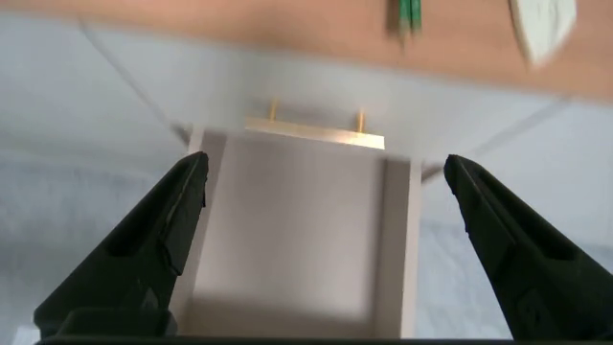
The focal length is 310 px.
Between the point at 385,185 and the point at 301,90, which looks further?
the point at 385,185

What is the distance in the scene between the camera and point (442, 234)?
3.237 ft

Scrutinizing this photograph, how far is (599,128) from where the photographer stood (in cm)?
33.7

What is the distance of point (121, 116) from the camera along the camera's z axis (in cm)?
42.8

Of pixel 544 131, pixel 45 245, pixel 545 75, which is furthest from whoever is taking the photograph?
pixel 45 245

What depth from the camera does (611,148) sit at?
0.376m

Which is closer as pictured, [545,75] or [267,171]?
[545,75]

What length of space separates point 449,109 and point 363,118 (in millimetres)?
91

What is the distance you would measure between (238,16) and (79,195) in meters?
0.985

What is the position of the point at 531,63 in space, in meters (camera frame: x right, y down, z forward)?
(0.176, -0.084, 0.241)

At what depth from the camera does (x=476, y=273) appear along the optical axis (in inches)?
37.96

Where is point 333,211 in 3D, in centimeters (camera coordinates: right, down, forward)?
(5.7, 7.4, 59.9)

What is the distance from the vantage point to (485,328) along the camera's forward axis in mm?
935

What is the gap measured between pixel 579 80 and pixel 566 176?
0.309m

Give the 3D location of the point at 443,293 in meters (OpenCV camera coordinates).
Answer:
(0.421, 0.366, 0.942)

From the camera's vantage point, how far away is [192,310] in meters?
0.548

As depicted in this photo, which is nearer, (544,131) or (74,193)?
(544,131)

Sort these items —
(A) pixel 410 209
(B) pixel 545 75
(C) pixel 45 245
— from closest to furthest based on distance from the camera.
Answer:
1. (B) pixel 545 75
2. (A) pixel 410 209
3. (C) pixel 45 245

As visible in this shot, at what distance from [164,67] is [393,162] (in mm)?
406

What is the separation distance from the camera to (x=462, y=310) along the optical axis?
94.0 centimetres

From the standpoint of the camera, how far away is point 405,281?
454mm

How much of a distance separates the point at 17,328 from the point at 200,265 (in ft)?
2.387

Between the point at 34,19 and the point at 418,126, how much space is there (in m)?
0.379
